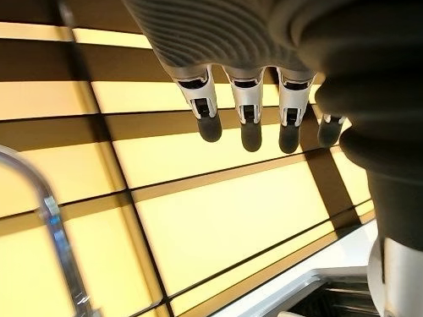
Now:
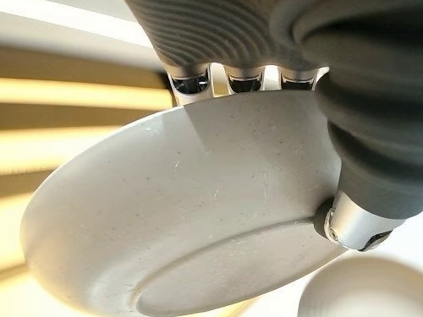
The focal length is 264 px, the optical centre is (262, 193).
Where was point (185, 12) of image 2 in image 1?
on the gripper
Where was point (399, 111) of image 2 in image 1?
on the gripper
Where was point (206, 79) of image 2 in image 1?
on the gripper
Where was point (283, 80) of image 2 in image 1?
on the gripper
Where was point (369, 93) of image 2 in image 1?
on the gripper
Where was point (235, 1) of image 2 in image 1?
on the gripper
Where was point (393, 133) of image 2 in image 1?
on the gripper
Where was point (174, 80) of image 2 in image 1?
on the gripper
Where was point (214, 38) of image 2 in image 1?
on the gripper
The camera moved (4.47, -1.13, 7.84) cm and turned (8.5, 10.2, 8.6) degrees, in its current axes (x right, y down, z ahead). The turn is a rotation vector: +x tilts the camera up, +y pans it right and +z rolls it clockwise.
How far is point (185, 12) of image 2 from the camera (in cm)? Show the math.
Match in image 1: it moves with the camera, so can't triangulate
Estimated depth ≈ 6.8 cm
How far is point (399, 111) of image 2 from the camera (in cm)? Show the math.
Match in image 1: it moves with the camera, so can't triangulate
Estimated depth ≈ 5.3 cm
